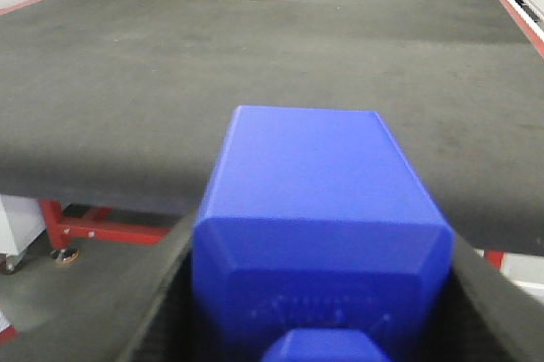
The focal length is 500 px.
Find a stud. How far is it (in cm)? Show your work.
Position in the image: (330, 355)
Edges: (264, 354), (385, 354)
Span in pixels = 385 − 264 = 121 px
Real span ≈ 1.9 cm
Distance from the camera = focal length × real span / span in pixels = 500 × 1.9 / 121 = 7.9 cm
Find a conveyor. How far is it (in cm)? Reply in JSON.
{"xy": [295, 76], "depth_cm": 90.1}
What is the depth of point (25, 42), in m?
1.04
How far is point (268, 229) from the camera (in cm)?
8.8
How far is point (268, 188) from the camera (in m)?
0.10
